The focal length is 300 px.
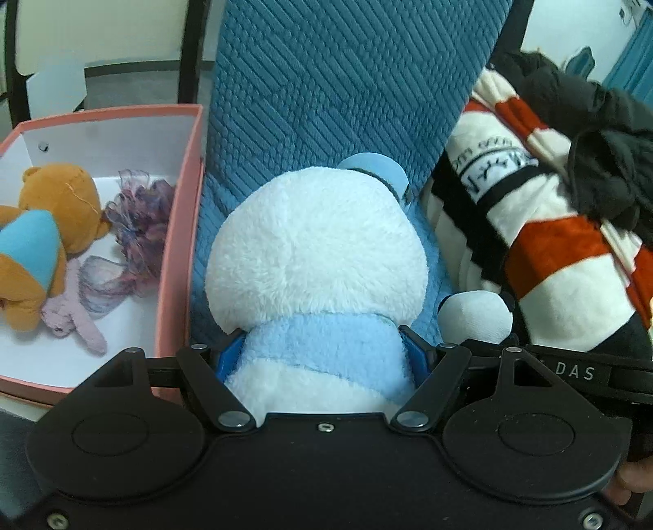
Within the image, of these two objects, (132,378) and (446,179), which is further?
(446,179)

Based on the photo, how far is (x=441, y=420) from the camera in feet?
0.205

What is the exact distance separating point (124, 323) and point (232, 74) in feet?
1.041

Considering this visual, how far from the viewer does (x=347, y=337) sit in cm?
10.6

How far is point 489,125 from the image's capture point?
0.449 meters

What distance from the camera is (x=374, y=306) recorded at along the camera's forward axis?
0.120 metres

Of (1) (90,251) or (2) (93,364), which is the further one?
(1) (90,251)

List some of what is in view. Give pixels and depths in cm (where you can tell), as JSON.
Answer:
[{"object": "orange bear plush", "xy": [53, 212]}, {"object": "pink box", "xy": [179, 228]}, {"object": "blue cushion", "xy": [326, 81], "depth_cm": 34.5}, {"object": "pink plush", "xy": [77, 322], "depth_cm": 21.9}]

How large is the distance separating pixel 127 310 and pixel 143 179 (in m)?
0.218

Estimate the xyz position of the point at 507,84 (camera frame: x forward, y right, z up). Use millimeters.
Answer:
(499, 397, 406)

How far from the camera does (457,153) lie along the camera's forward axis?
1.496 feet

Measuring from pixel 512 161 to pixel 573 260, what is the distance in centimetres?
18.4

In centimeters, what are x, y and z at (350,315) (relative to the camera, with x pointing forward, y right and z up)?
(11.5, 0.9, -1.9)

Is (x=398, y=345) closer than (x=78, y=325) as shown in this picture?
Yes

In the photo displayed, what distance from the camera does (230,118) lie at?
0.356 m

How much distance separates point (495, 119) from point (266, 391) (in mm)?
599

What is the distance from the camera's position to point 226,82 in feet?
1.048

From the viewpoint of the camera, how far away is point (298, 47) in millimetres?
304
